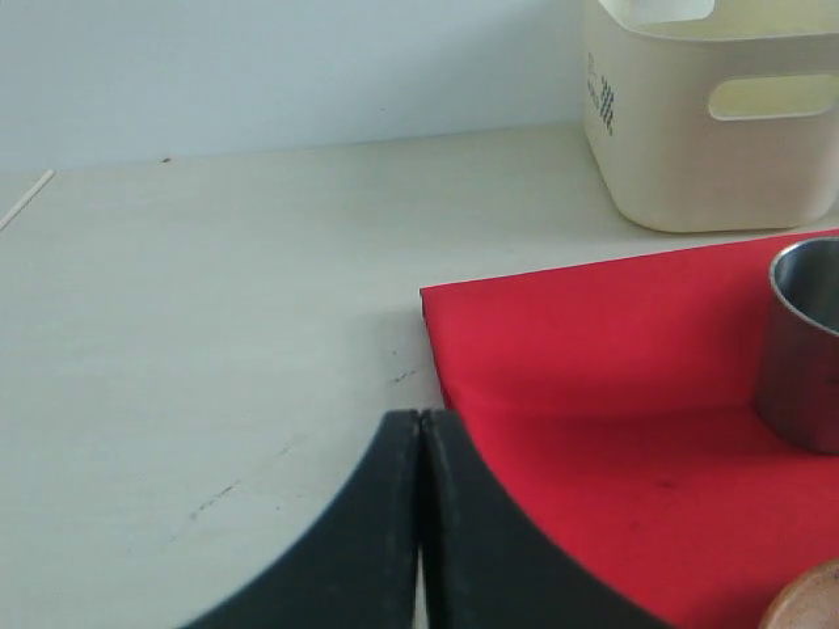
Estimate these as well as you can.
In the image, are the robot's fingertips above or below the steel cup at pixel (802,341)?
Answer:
below
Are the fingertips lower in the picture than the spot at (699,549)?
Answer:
no
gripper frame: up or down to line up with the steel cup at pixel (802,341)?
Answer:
down
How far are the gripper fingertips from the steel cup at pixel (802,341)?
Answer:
23.1 cm
